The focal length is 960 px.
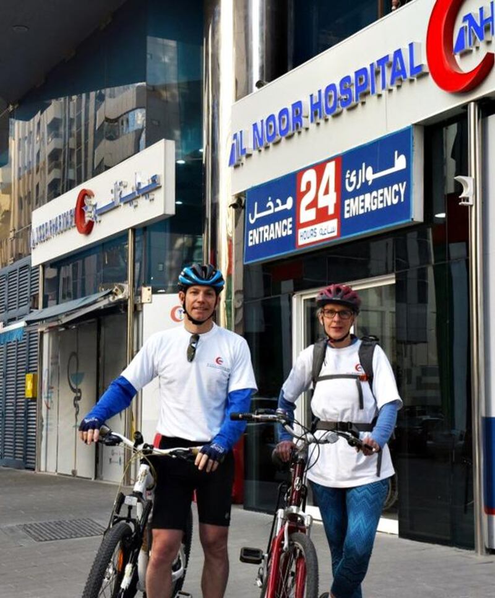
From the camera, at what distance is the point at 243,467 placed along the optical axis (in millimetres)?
10938

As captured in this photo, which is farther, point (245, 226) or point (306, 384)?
point (245, 226)

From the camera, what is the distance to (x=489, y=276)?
7.72m

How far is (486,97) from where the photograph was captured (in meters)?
7.75

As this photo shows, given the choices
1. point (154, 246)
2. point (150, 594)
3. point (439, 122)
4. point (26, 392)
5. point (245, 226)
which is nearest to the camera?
point (150, 594)

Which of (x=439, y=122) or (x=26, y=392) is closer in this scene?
(x=439, y=122)

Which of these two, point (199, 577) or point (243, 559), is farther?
point (199, 577)

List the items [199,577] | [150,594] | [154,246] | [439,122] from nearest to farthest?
[150,594] < [199,577] < [439,122] < [154,246]

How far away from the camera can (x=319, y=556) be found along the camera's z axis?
7773mm

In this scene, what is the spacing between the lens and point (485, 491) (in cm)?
756

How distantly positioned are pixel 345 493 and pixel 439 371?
365 cm

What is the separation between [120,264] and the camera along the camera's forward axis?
14.2m

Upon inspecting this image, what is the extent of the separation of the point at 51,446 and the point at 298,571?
13391 mm

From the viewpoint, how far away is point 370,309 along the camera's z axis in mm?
9273

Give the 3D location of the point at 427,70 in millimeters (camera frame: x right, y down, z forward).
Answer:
(1560, -1984, 8289)

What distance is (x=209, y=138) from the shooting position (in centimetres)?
1211

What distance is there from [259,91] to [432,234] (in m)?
3.43

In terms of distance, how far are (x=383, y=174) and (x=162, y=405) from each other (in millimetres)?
4595

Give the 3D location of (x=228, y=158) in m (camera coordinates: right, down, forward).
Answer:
(-0.23, -1.69, 11.52)

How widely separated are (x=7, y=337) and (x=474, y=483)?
10703 mm

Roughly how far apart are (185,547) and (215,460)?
100 cm

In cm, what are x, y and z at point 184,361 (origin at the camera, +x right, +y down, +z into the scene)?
(-31, 31, 479)

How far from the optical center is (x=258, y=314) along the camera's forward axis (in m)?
10.9
